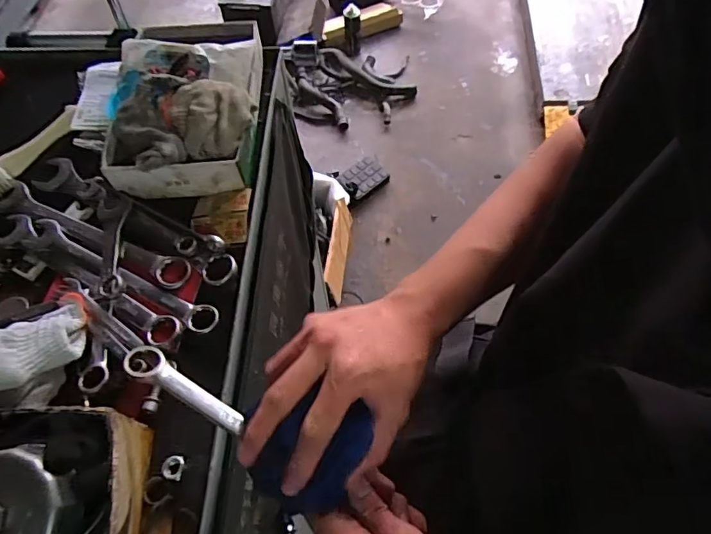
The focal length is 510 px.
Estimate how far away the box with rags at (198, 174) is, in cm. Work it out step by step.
Edge pixels: (105, 137), (254, 137)
Actual span ≈ 15.9 cm
Span in the image = 254 - 105 = 149 px
Depth = focal length · actual span / span in the image = 510 · 15.9 / 149 = 54.4 cm
